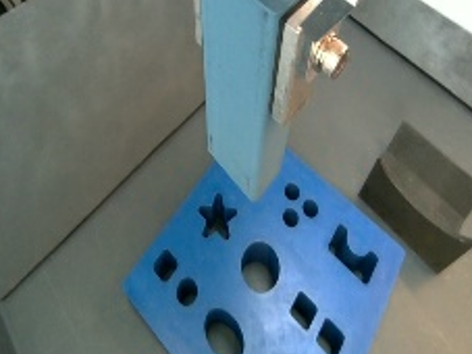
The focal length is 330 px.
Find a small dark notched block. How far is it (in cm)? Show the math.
Pixel: (423, 192)
Edges: (393, 228), (456, 165)
Size in the image = √((456 − 393)² + (228 − 165)²) = 89 px
True size ≈ 11.2 cm
Depth = focal length × true size / size in the image = 330 × 11.2 / 89 = 41.5 cm
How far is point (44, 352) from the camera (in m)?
0.362
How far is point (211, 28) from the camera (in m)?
0.143
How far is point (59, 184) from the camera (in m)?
0.403
